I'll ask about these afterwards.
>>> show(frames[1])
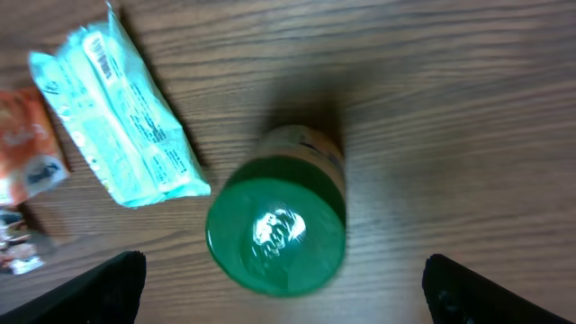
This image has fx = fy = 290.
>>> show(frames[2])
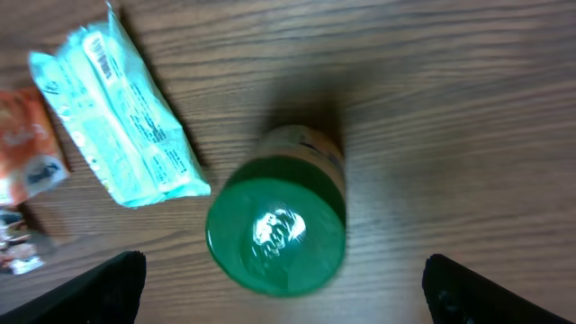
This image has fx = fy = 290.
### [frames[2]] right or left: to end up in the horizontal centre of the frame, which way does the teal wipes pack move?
right

